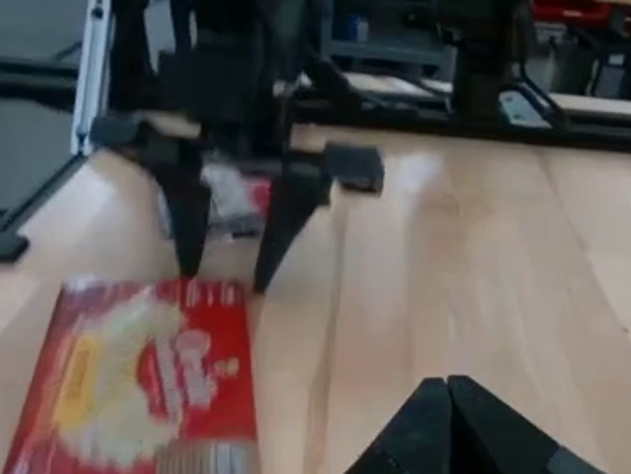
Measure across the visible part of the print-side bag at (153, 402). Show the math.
True size: about 10.3 cm
Edge pixels: (22, 412), (252, 395)
Size in pixels = sqrt((252 - 22)^2 + (412 - 395)^2) = 231 px
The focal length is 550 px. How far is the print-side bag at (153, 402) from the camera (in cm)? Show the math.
Distance from the camera = focal length * true size / size in pixels = 550 * 10.3 / 231 = 24.5 cm
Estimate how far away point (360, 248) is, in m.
0.40
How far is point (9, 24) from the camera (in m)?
3.01
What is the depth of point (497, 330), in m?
0.34
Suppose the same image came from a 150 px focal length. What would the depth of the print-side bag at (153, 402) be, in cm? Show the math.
Distance from the camera = focal length * true size / size in pixels = 150 * 10.3 / 231 = 6.7 cm
